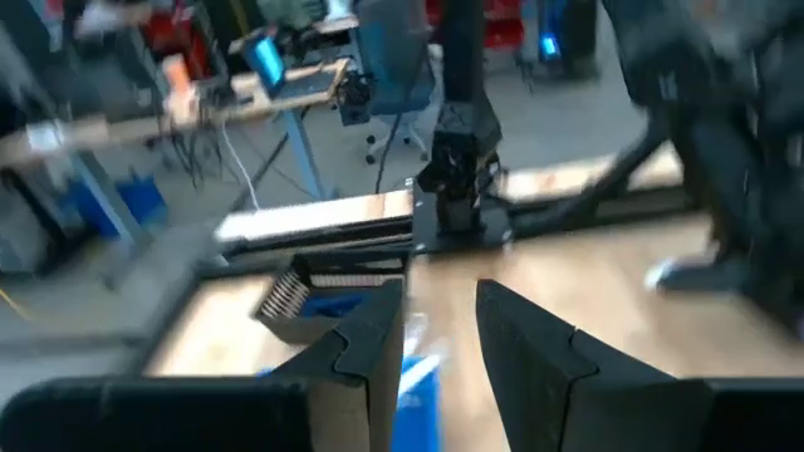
fingertips → the black basket located at (342, 271): 39.9 cm
